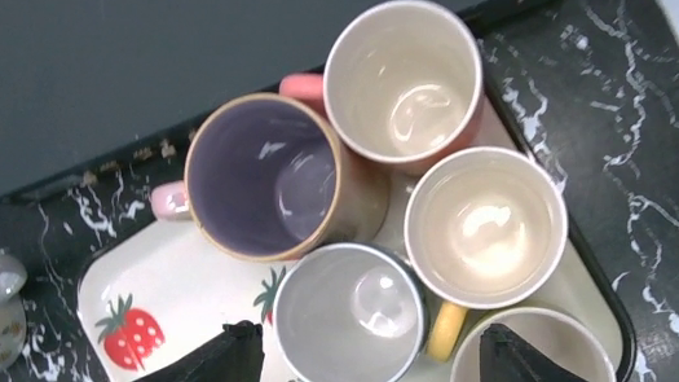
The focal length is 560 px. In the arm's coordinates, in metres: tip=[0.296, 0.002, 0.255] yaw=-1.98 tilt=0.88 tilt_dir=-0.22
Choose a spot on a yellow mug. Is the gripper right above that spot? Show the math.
Yellow mug: at (485, 223)
Going straight down, the gripper lands at: (438, 300)
Error right in the picture: about 0.019 m
Error up in the picture: about 0.045 m
Picture right, in the arm's axes = (cos(yaw), sin(yaw)) = (cos(-1.98), sin(-1.98)) = (-0.398, -0.917)
Picture up, in the arm's axes = (-sin(yaw), cos(yaw)) = (0.917, -0.398)
Move = error right * picture right + error up * picture up = 0.019 * (-0.398, -0.917) + 0.045 * (0.917, -0.398) = (0.034, -0.035) m
New position = tip + move = (0.296, 0.002) + (0.034, -0.035) = (0.330, -0.033) m
Distance to move = sqrt(0.034^2 + (-0.035)^2) = 0.049 m
Lined up (within 0.02 m)? 0.049 >= 0.02, so no
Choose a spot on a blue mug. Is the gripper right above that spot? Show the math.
Blue mug: at (352, 320)
Going straight down, the gripper lands at: (438, 300)
Error right in the picture: about -0.072 m
Error up in the picture: about -0.020 m
Picture right, in the arm's axes = (cos(yaw), sin(yaw)) = (cos(-1.98), sin(-1.98)) = (-0.398, -0.917)
Picture up, in the arm's axes = (-sin(yaw), cos(yaw)) = (0.917, -0.398)
Move = error right * picture right + error up * picture up = -0.072 * (-0.398, -0.917) + (-0.020) * (0.917, -0.398) = (0.010, 0.074) m
New position = tip + move = (0.296, 0.002) + (0.010, 0.074) = (0.306, 0.076) m
Distance to move = sqrt(0.010^2 + 0.074^2) = 0.075 m
Lined up (within 0.02 m)? 0.075 >= 0.02, so no
